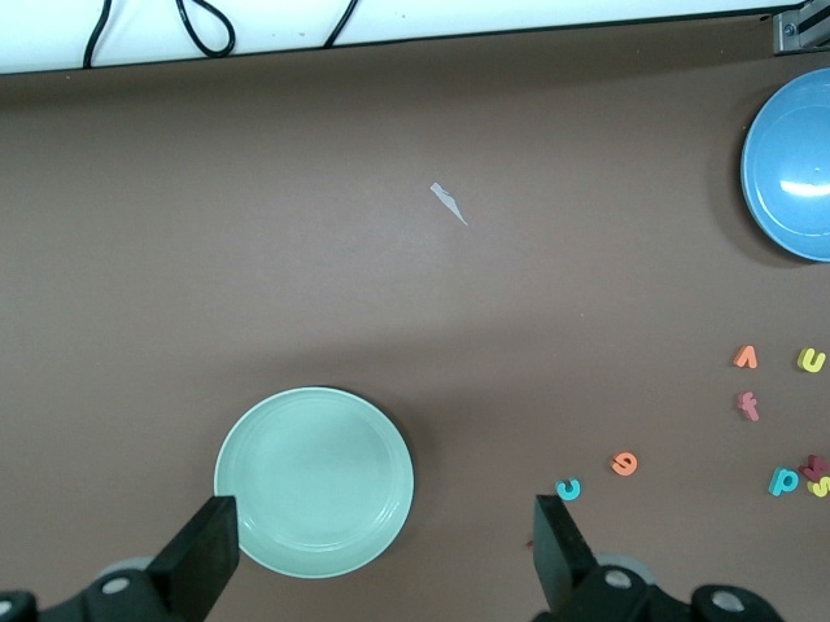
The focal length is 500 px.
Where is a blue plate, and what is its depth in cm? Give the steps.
Position in the image: (785, 165)
Edge pixels: (785, 84), (785, 248)
Size in the image = 248 - 84 = 164 px
Physical size ≈ 16.5 cm
Distance = focal length * physical size / size in the image = 500 * 16.5 / 164 = 50.3 cm
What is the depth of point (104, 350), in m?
0.505
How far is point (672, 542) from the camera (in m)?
0.554
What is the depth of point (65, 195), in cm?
49.2
